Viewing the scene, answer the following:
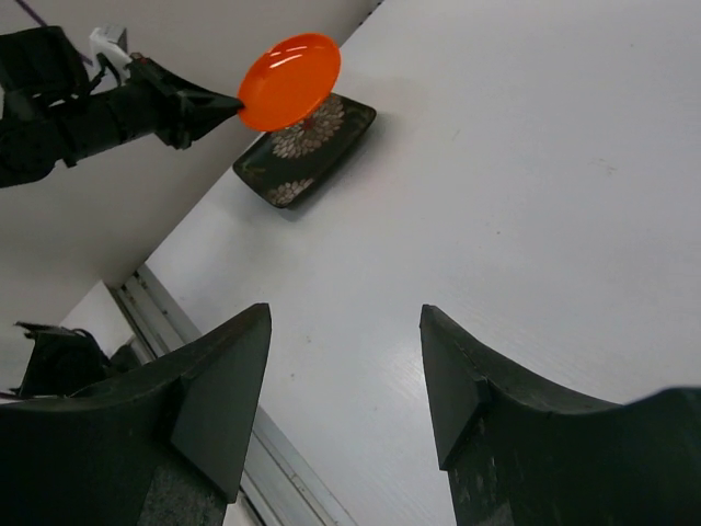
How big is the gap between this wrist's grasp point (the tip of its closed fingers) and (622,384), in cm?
25.4

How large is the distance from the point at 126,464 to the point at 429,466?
1.031 ft

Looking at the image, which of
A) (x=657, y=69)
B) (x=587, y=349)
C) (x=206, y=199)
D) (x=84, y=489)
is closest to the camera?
(x=84, y=489)

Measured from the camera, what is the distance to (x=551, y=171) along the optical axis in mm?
426

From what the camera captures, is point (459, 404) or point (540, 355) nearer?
point (459, 404)

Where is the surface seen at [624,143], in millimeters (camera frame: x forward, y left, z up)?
(405, -252, 111)

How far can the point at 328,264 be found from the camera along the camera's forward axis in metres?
0.50

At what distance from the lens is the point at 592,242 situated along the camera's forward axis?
36.8cm

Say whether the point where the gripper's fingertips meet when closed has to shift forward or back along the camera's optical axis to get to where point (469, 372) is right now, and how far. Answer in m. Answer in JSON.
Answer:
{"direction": "back", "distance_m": 0.062}

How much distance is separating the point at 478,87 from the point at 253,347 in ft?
1.71

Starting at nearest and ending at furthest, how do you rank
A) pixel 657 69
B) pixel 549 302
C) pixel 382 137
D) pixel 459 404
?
pixel 459 404 → pixel 549 302 → pixel 657 69 → pixel 382 137

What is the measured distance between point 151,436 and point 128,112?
0.48 m

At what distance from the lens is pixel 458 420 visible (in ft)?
0.30

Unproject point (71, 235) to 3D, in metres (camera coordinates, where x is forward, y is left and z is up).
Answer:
(0.670, 0.454, 0.039)

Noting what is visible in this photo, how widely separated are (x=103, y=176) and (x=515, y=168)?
608mm

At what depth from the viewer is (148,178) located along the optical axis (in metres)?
0.71

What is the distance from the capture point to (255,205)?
638 millimetres

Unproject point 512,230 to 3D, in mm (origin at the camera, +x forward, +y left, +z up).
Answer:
(411, -146, 28)

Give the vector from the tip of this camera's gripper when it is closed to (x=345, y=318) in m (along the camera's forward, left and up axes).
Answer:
(0.300, 0.009, -0.042)

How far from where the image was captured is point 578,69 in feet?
1.58

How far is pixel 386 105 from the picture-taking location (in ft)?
2.03

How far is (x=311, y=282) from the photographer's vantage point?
0.50 meters

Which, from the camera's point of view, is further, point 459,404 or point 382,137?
point 382,137

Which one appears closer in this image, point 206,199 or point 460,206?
point 460,206

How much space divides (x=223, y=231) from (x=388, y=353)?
0.35 metres

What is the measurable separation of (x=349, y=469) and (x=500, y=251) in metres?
0.24

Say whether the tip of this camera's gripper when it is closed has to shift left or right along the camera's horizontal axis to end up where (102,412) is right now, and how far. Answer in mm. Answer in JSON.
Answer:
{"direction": "left", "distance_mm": 28}
